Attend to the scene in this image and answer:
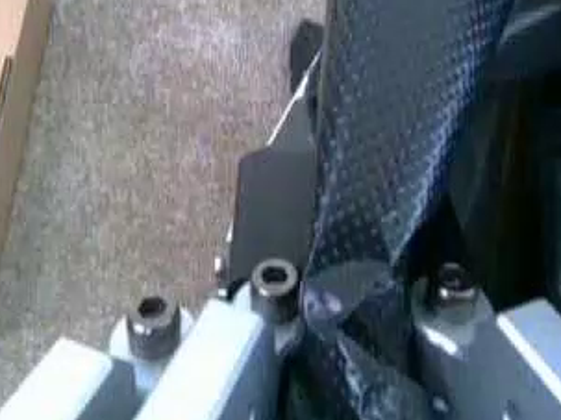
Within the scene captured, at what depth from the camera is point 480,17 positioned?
0.303ft

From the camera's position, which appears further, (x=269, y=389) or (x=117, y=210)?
(x=117, y=210)

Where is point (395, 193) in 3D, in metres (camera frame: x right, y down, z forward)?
(0.018, -0.002, 0.094)

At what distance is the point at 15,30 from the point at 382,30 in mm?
309

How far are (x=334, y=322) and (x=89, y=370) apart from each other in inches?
1.34

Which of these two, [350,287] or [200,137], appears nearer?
[350,287]

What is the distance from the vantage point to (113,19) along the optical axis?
424 mm

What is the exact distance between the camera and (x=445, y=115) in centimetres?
9.3

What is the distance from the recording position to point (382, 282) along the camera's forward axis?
0.300 ft

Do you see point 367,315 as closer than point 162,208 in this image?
Yes

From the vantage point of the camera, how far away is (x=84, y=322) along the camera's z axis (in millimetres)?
371

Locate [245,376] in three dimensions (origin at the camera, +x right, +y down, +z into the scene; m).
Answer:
(-0.005, 0.016, 0.080)

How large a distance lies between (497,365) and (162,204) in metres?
0.338

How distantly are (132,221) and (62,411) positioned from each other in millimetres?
328

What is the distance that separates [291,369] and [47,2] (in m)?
0.358

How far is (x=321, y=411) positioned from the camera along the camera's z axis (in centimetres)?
8.7

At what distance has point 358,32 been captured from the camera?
0.094 meters

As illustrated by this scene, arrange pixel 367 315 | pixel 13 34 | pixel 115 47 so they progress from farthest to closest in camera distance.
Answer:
1. pixel 115 47
2. pixel 13 34
3. pixel 367 315

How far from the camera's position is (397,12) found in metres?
0.094

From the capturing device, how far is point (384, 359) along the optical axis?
8.7 centimetres

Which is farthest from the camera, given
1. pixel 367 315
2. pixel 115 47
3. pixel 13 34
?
pixel 115 47

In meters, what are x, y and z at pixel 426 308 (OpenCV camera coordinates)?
(0.023, 0.011, 0.097)
